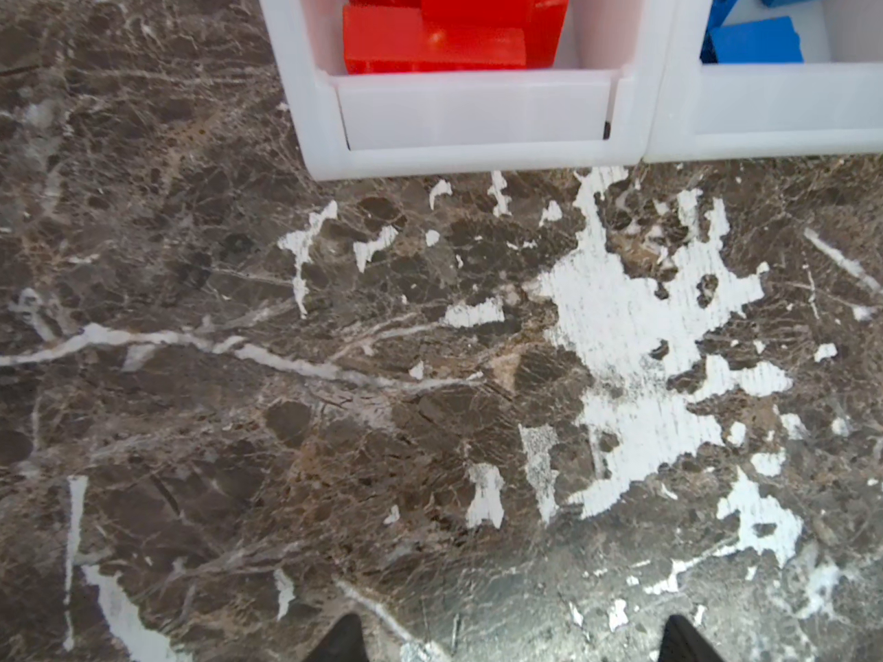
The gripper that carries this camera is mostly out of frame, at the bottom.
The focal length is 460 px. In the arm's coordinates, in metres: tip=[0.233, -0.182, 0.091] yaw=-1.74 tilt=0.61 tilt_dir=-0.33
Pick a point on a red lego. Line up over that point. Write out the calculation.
Red lego: at (391, 39)
Spot straight below the gripper: (480, 552)
Gap right in the image ≈ -0.034 m
Gap up in the image ≈ 0.168 m
Image right, in the arm's axes = (cos(yaw), sin(yaw)) = (cos(-1.74), sin(-1.74)) = (-0.168, -0.986)
Image up, in the arm's axes = (-sin(yaw), cos(yaw)) = (0.986, -0.168)
Move = gap right · image right + gap up · image up = -0.034 · (-0.168, -0.986) + 0.168 · (0.986, -0.168) = (0.171, 0.005) m
Goal = tip + move = (0.233, -0.182) + (0.171, 0.005) = (0.404, -0.177) m
Distance to move = √(0.171² + 0.005²) = 0.171 m
Already lined up (within 0.02 m)? 0.171 ≥ 0.02, so no
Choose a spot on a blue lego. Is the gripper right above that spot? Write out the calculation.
Blue lego: at (762, 42)
Spot straight below the gripper: (480, 552)
Gap right in the image ≈ 0.114 m
Gap up in the image ≈ 0.193 m
Image right, in the arm's axes = (cos(yaw), sin(yaw)) = (cos(-1.74), sin(-1.74)) = (-0.168, -0.986)
Image up, in the arm's axes = (-sin(yaw), cos(yaw)) = (0.986, -0.168)
Move = gap right · image right + gap up · image up = 0.114 · (-0.168, -0.986) + 0.193 · (0.986, -0.168) = (0.171, -0.145) m
Goal = tip + move = (0.233, -0.182) + (0.171, -0.145) = (0.404, -0.327) m
Distance to move = √(0.171² + (-0.145)²) = 0.224 m
Lined up (within 0.02 m)? 0.224 ≥ 0.02, so no
